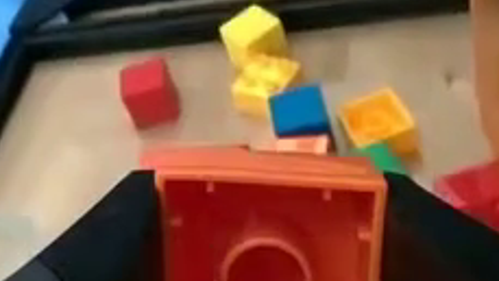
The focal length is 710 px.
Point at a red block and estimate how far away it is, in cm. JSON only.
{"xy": [147, 86], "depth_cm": 44.4}
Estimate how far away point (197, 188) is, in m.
0.098
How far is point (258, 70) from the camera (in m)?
0.434
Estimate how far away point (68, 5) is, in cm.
56.5
